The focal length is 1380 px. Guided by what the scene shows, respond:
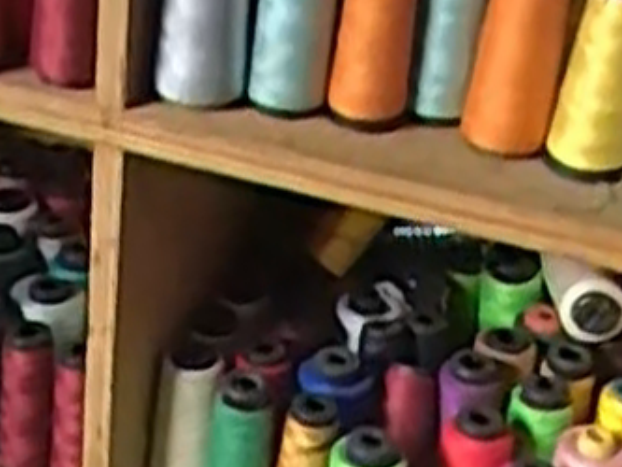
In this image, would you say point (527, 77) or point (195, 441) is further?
point (195, 441)

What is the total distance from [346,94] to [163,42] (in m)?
0.103

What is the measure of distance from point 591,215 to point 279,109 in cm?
17.9

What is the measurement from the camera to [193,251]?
0.817 metres

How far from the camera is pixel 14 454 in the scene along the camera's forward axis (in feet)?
3.075

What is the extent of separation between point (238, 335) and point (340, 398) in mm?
101

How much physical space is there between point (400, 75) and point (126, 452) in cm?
32.1

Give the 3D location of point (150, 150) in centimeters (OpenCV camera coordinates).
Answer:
(-8.8, -4.5, 75.2)

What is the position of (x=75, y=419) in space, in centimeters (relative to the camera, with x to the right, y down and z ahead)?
(-15.3, 12.1, 89.8)

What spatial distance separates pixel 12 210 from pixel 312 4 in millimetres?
418

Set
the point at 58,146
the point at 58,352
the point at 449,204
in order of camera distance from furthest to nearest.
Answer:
the point at 58,146 > the point at 58,352 > the point at 449,204

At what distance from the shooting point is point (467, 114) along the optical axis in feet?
2.447

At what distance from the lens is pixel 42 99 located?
75.9 cm

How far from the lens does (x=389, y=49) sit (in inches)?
29.29

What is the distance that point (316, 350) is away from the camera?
91.3 centimetres

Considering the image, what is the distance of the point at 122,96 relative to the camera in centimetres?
74.6

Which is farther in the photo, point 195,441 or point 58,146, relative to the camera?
point 58,146

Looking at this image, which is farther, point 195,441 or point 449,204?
point 195,441

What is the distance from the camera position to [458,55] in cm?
74.5

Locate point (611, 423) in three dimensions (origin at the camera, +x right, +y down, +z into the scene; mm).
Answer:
(192, 121, 904)

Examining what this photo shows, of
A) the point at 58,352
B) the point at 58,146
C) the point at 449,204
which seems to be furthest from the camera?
the point at 58,146

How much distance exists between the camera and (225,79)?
2.454 ft

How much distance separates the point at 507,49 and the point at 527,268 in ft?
1.033
